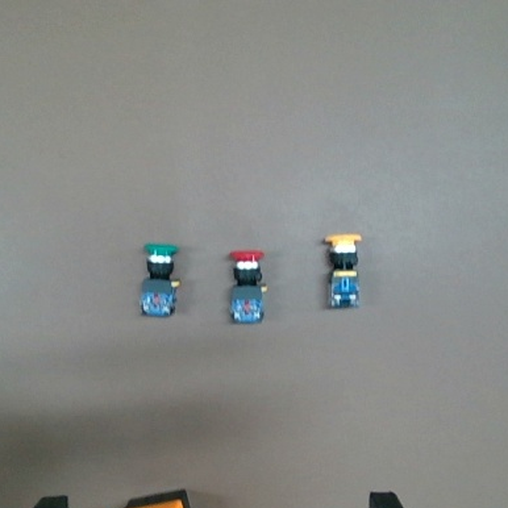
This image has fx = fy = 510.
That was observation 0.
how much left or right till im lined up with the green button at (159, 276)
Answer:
It's 88 mm left.
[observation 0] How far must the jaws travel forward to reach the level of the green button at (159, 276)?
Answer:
Roughly 409 mm ahead of the tips.
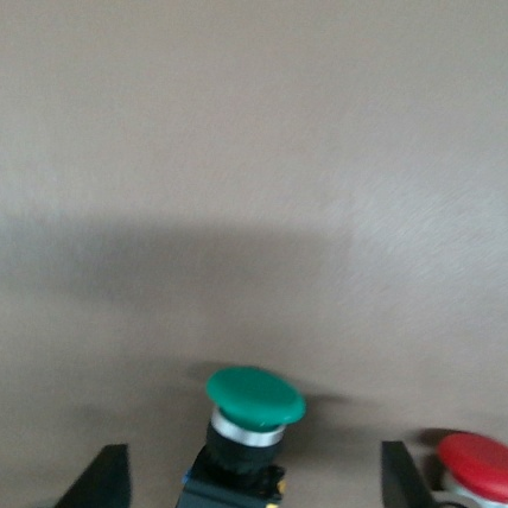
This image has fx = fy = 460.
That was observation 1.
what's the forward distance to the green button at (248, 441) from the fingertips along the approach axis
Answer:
The green button at (248, 441): 7 mm.
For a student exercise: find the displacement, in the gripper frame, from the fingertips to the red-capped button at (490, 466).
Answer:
It needs 89 mm right, 10 mm down and 7 mm forward.
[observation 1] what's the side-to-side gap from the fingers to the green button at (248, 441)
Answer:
Probably 3 mm left.
